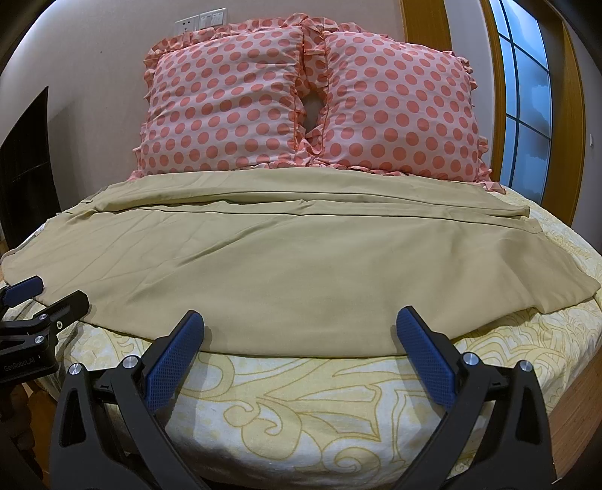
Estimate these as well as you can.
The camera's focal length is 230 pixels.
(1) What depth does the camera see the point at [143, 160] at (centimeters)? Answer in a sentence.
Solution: Relative to the camera, the point at [143, 160] sits at a depth of 46.3cm.
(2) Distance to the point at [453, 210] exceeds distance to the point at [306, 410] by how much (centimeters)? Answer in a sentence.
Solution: Behind the point at [306, 410], at a greater camera distance, sits the point at [453, 210], by 16.6cm.
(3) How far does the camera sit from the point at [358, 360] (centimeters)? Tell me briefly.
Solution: The depth of the point at [358, 360] is 9.9cm.
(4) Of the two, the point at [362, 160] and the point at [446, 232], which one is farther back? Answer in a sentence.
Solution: Of the point at [362, 160] and the point at [446, 232], the more remote from the camera is the point at [362, 160].
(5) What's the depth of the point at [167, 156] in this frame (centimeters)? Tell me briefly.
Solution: The point at [167, 156] lies at roughly 44.5cm from the camera.
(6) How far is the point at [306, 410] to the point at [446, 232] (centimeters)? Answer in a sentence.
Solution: The estimated distance from the point at [446, 232] to the point at [306, 410] is 20.3cm.
